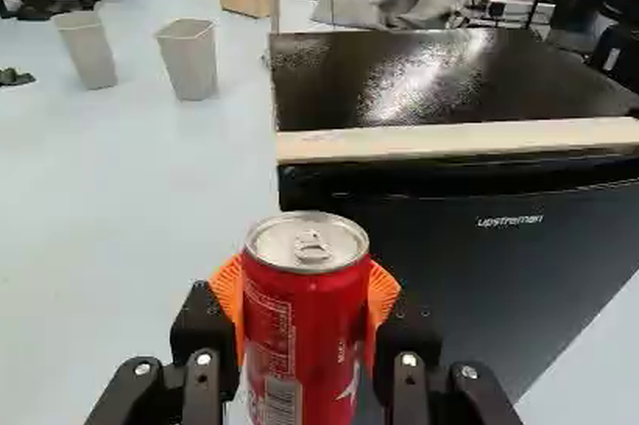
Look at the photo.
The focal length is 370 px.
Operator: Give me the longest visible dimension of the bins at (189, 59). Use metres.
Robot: 0.437 metres.
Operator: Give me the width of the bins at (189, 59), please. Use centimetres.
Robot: 27.5 centimetres.
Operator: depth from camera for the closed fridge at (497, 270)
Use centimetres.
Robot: 44.5 centimetres.
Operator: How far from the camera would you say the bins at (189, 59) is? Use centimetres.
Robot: 201.7 centimetres.
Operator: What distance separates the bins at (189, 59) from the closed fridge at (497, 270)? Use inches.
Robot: 78.7 inches.
